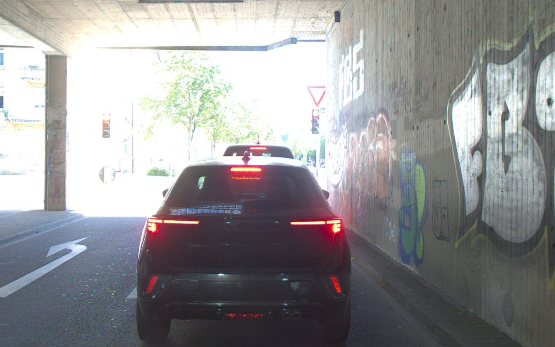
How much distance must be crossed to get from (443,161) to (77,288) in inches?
177

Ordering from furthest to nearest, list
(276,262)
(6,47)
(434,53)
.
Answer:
1. (6,47)
2. (434,53)
3. (276,262)

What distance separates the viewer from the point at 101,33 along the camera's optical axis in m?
15.1

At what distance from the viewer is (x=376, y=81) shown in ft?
32.2

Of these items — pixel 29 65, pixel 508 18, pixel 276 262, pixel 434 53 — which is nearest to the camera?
pixel 276 262

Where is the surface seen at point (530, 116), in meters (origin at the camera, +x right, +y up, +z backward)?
(1.99, 0.43, -4.46)

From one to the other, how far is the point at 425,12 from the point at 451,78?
127cm

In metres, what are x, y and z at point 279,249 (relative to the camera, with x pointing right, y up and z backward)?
(0.01, -0.55, -4.35)

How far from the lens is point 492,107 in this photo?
5.19 meters

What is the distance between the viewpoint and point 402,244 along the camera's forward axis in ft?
26.9

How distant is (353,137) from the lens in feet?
39.4

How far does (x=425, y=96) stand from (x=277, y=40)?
10.1 metres

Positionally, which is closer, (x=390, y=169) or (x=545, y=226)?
(x=545, y=226)

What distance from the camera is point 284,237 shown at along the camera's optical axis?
428 cm

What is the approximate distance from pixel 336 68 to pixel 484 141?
9.19m

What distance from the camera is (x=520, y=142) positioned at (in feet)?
15.3

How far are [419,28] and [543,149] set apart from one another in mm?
3444

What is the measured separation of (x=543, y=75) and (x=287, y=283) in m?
2.47

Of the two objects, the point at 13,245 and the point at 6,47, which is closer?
the point at 13,245

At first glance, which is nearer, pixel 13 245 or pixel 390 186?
pixel 390 186

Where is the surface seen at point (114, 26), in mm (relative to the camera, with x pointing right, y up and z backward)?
(-4212, 3620, -14528)

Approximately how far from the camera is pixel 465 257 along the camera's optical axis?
19.2 feet

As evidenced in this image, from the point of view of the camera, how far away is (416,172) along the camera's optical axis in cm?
744
